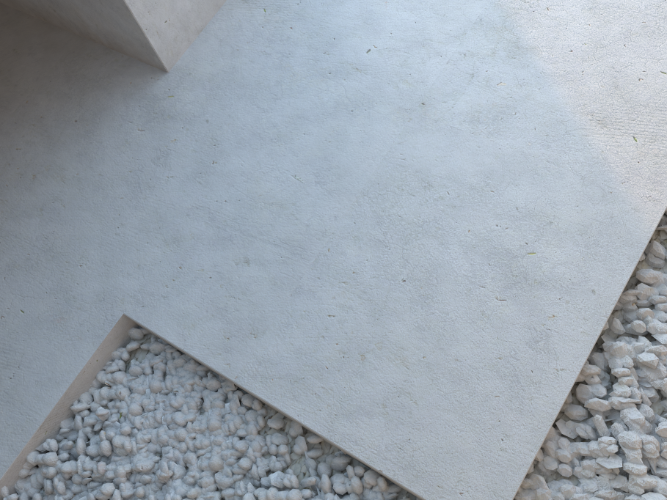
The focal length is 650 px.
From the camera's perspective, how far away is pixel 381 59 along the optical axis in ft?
7.07

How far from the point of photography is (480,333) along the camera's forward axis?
1.66m

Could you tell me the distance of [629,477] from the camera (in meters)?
1.49

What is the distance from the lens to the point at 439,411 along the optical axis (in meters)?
1.59

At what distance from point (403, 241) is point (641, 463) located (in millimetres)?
828

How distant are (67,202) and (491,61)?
142cm

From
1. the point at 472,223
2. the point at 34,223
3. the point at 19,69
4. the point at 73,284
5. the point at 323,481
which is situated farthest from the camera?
the point at 19,69

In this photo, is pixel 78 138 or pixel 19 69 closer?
pixel 78 138

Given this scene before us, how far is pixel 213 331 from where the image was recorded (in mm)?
1823

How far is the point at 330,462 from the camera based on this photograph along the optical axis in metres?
1.68

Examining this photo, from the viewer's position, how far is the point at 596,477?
153 cm

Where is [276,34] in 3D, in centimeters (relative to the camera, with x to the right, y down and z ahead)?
(-19, -74, 230)

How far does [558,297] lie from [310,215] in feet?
2.43

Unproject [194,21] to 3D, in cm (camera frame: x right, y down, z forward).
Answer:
(-48, -79, 233)

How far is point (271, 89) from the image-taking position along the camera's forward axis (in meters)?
2.19

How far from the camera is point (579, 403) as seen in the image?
64.5 inches

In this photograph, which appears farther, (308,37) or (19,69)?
(19,69)

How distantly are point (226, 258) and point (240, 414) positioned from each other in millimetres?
460

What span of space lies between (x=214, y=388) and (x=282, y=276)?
38 centimetres

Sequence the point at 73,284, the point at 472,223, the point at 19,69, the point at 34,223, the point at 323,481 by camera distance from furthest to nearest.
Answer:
the point at 19,69
the point at 34,223
the point at 73,284
the point at 472,223
the point at 323,481

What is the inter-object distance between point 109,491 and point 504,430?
1.05 m

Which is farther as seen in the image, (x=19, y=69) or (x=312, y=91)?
(x=19, y=69)

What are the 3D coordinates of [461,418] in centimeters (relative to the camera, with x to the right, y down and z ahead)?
(32, 42, 157)
